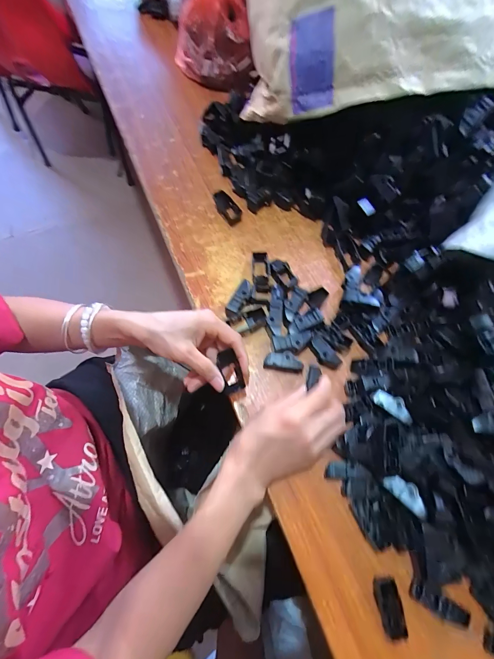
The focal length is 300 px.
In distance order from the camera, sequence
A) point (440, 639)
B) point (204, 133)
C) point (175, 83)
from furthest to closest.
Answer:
point (175, 83)
point (204, 133)
point (440, 639)

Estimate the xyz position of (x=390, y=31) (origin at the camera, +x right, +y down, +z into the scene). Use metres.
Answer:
(0.151, -0.315, 0.319)

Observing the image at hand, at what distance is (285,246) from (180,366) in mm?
268

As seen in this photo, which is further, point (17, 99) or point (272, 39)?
point (17, 99)

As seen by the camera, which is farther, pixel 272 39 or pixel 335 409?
pixel 272 39

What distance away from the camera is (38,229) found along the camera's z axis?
125.8 centimetres

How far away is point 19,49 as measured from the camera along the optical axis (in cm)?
81.3

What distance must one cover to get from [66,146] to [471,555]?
1.630 meters

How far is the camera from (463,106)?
37.2 cm

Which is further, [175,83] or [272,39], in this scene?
[175,83]

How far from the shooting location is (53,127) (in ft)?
3.844

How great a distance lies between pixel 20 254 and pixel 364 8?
145.0 cm

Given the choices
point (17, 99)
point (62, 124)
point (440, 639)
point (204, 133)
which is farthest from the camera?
point (62, 124)

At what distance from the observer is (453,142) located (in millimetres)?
373

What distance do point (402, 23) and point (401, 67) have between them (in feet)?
0.133

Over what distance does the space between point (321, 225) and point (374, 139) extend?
0.121 meters

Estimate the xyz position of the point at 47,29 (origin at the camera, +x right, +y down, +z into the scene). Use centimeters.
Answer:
(-49.4, -74.2, 74.6)

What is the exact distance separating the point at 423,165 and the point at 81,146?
134.4 cm

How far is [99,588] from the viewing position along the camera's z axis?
301 millimetres

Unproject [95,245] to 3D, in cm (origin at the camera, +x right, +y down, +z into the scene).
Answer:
(-63.5, -35.1, 126.6)

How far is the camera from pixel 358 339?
37.4 centimetres

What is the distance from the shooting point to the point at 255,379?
36.4 cm

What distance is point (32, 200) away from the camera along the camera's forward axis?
1249mm
